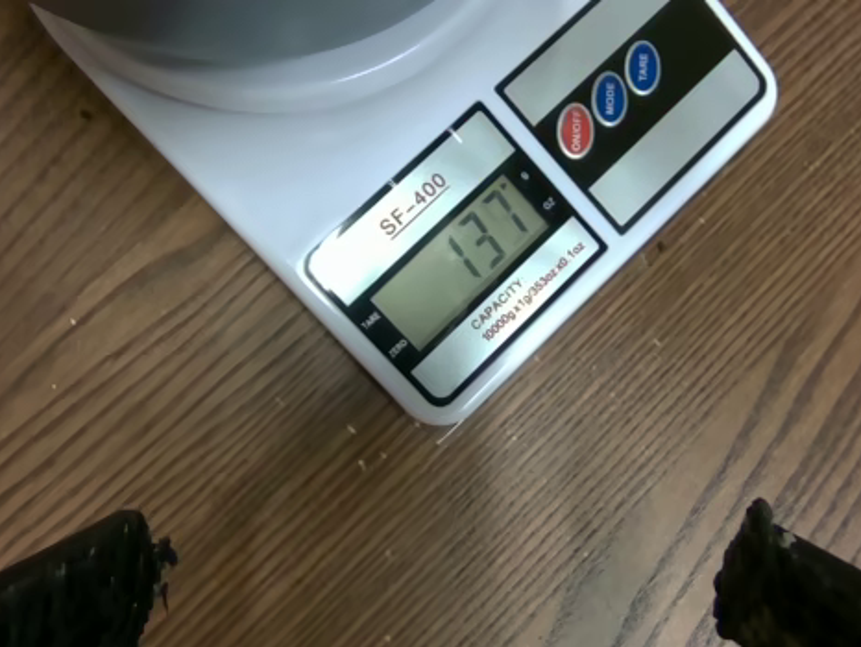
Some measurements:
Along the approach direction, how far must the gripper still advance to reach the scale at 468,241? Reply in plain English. 3.6 in along the approach axis.
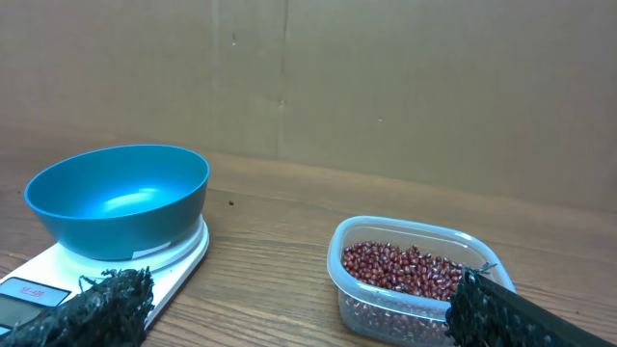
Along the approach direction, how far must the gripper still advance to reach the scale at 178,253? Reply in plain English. 7.2 in along the approach axis.
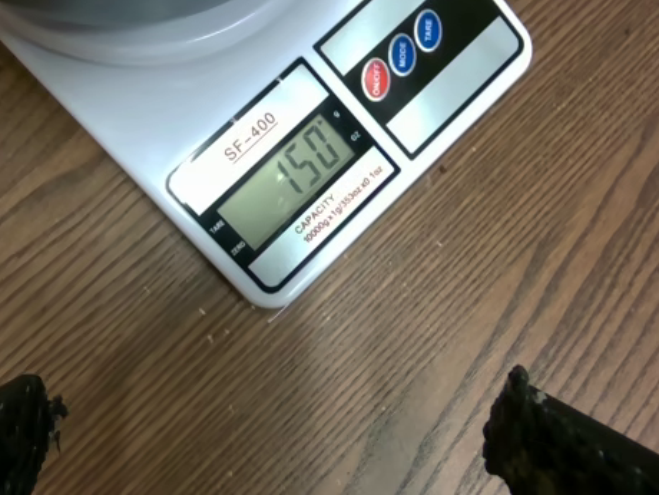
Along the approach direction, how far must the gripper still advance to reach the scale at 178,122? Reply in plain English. 3.6 in along the approach axis.
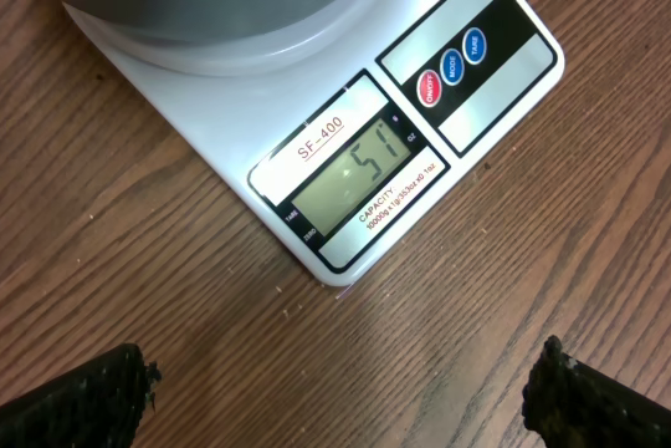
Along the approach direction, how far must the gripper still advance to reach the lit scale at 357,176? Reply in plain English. 3.4 in along the approach axis.
